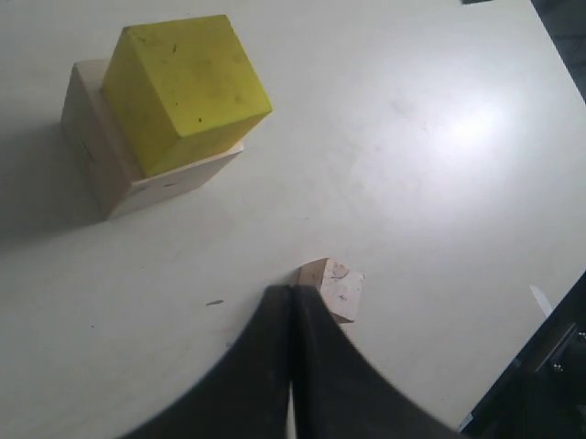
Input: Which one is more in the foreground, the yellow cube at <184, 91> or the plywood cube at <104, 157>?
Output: yellow cube
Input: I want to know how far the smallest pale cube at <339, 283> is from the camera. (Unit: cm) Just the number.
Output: 36.2
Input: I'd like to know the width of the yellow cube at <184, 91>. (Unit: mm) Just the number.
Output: 82
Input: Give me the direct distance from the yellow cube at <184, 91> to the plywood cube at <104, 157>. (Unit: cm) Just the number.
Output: 8.5
